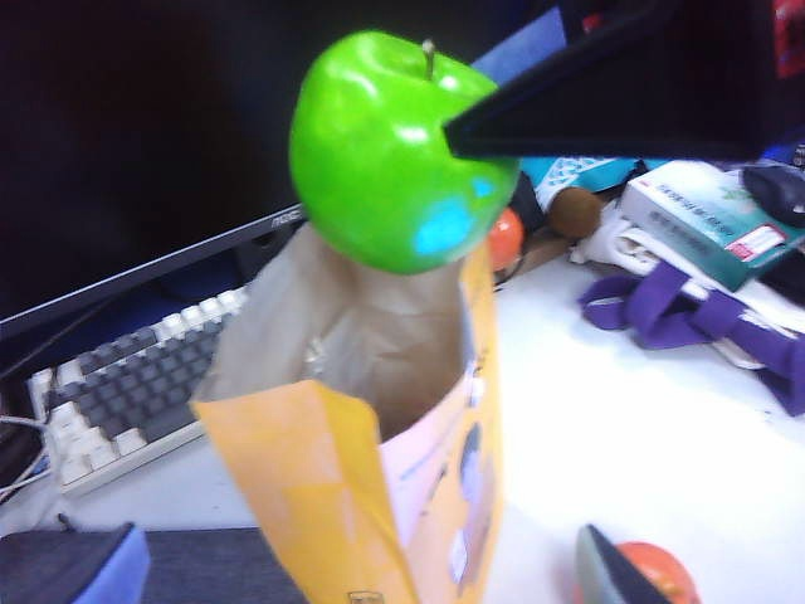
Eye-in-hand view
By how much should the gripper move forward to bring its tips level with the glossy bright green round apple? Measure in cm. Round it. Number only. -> 11
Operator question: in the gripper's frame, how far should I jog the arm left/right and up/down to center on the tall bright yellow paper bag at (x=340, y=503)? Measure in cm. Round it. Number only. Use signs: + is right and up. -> (-2, -12)
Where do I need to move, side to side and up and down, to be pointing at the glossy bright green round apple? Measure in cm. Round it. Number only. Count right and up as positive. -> (0, 4)
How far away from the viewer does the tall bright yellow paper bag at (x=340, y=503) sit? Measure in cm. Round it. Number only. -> 25
